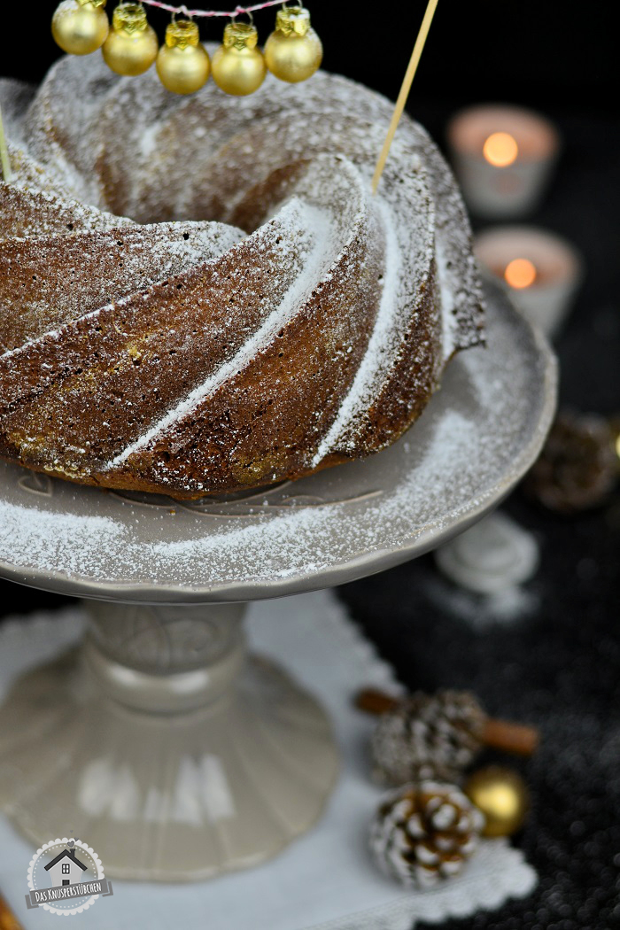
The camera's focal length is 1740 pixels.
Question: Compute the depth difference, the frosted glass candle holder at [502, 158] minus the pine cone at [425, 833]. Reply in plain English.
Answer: I'd say 12 inches.

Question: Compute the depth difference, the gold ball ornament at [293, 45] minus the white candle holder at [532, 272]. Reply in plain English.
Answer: I'd say -12 inches.

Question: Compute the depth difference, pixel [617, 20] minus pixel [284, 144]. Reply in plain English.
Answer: I'd say 17 inches.

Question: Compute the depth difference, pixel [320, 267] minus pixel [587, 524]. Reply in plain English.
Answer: I'd say -11 inches.

